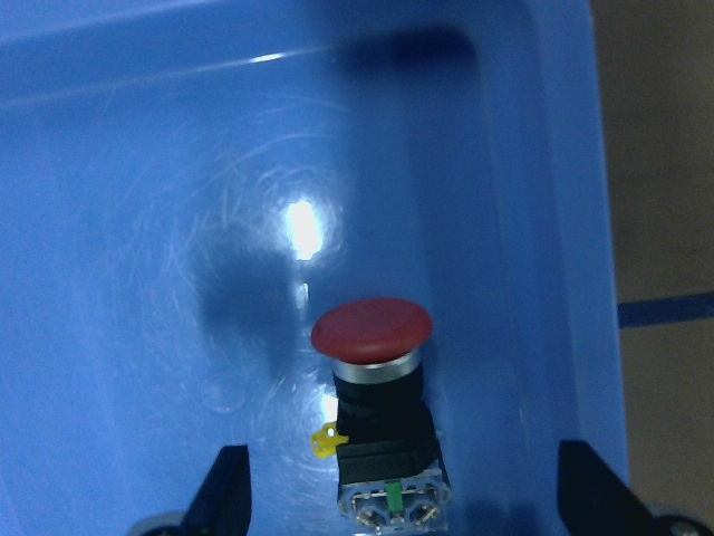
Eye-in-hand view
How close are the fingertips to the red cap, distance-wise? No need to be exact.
39 millimetres

